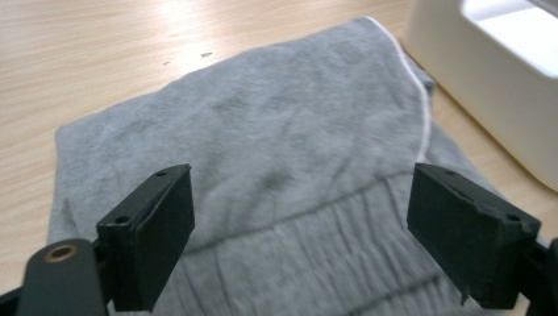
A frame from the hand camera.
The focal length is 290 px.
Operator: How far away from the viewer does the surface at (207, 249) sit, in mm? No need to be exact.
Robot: 131
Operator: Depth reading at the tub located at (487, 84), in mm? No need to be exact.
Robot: 177
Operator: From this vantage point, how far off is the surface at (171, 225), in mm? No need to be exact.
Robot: 81
